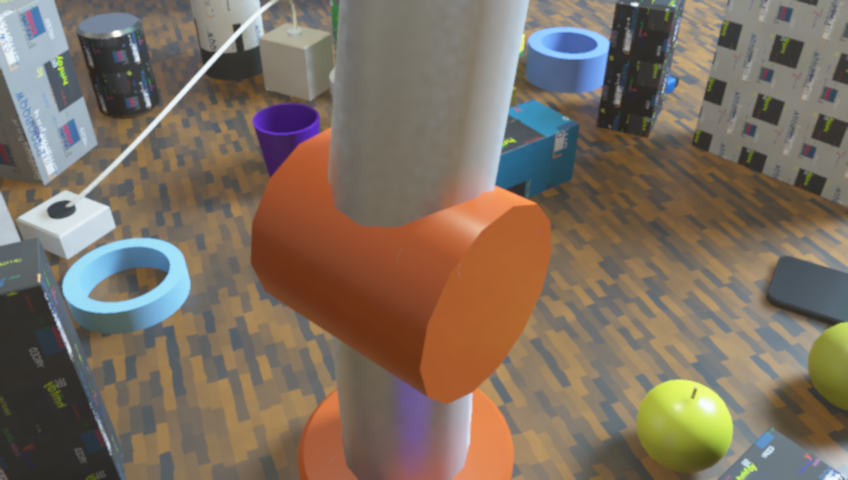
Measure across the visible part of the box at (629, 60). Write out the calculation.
Physical size ≈ 7.4 cm
Edge pixels: (607, 56), (669, 69)
Size in pixels = √((669 - 607)² + (69 - 56)²) = 63 px
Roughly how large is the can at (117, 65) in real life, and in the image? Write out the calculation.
Physical size ≈ 12.4 cm
Edge pixels: (105, 14), (131, 117)
Size in pixels = √((131 - 105)² + (117 - 14)²) = 106 px
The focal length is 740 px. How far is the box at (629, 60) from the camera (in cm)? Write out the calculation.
Distance = focal length × physical size / size in pixels = 740 × 7.4 / 63 = 86.9 cm
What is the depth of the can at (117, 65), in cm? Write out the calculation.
Distance = focal length × physical size / size in pixels = 740 × 12.4 / 106 = 86.6 cm
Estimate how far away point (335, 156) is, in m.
0.34
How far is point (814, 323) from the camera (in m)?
0.62
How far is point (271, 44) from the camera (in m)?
0.93
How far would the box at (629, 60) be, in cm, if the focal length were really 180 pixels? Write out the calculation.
Distance = focal length × physical size / size in pixels = 180 × 7.4 / 63 = 21.1 cm
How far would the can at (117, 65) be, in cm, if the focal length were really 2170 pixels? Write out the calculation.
Distance = focal length × physical size / size in pixels = 2170 × 12.4 / 106 = 253.8 cm
